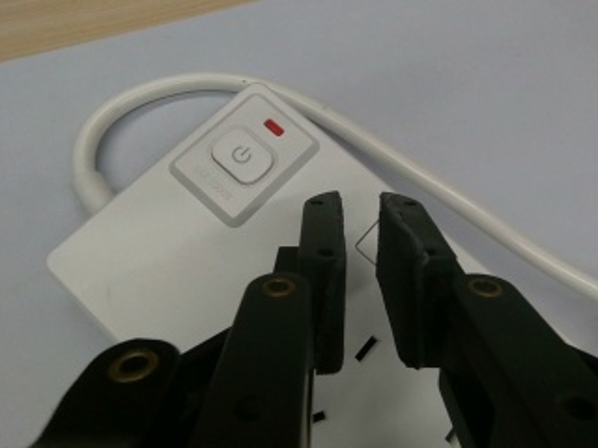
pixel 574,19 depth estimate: 0.169 m
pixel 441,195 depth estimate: 0.135 m
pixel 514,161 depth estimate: 0.146 m
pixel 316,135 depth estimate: 0.128 m
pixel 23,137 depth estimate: 0.154 m
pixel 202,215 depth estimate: 0.120 m
